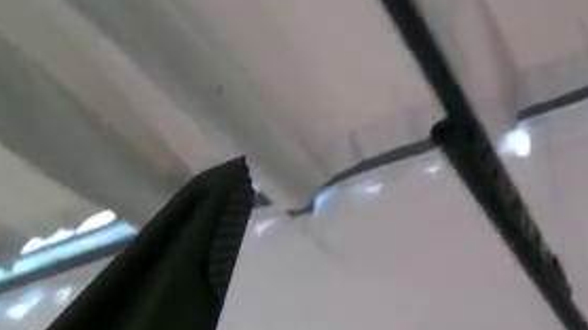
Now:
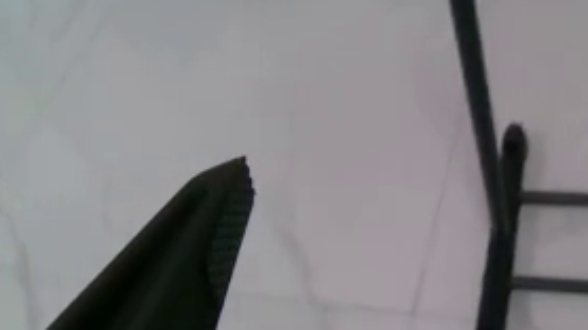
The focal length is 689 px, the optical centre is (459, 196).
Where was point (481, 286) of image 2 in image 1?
out of view
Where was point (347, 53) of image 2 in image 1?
[449, 290]
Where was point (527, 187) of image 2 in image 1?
out of view
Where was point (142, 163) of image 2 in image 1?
out of view
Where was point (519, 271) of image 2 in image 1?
out of view
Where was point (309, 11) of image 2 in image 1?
[402, 258]
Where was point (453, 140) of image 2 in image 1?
out of view
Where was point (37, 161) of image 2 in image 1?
out of view
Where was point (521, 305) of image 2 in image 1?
out of view
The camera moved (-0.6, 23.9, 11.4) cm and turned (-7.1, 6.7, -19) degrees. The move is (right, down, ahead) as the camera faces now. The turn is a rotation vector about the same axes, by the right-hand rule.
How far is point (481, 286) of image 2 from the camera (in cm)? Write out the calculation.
Same point in image 1: out of view, so can't triangulate
Depth ≈ 94.8 cm
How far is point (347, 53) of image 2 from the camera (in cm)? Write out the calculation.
Same point in image 1: (449, 290)
Lens distortion: small
With the camera's turn undone = (449, 290) rotated by (7.1, -6.7, 19) degrees = (354, 184)
Shift in y = 184 - 53 = 131 px
Pixels from centre = 184 - 196 = -12 px
Depth = (focal length * move down - pixels from centre * move ahead) / shift = (689 * 23.9 - (-12) * 11.4) / 131 = (16467.1 - (-136.8)) / 131 = 16603.9 / 131 = 126.7 cm
